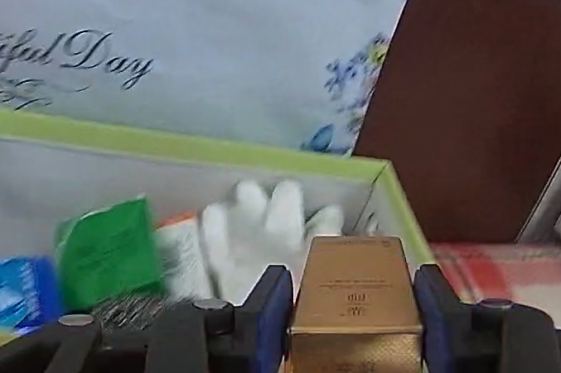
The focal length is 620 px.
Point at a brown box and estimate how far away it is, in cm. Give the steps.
Position in the image: (355, 336)
Edges: (291, 327), (420, 327)
Apparent span = 420 − 291 = 129 px
True span ≈ 2.7 cm
Depth = focal length × true span / apparent span = 620 × 2.7 / 129 = 13.0 cm
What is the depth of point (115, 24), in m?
0.338
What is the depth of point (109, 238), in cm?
32.4
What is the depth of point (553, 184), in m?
0.588
